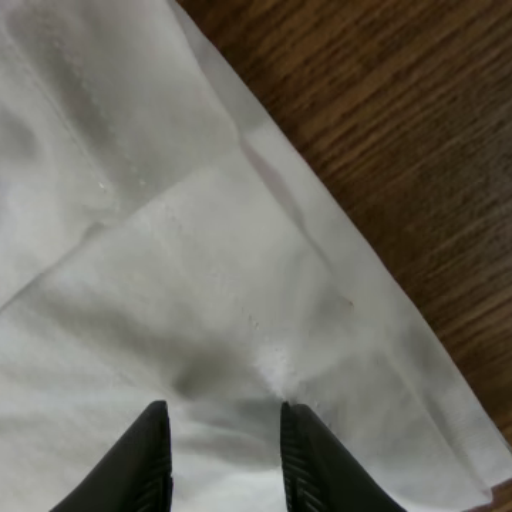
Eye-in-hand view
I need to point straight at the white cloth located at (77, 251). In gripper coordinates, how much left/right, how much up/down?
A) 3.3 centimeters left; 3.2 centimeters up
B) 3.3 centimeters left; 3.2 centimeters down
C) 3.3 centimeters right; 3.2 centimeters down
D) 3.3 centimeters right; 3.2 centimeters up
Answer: A)
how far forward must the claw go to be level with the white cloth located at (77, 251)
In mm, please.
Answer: 16 millimeters
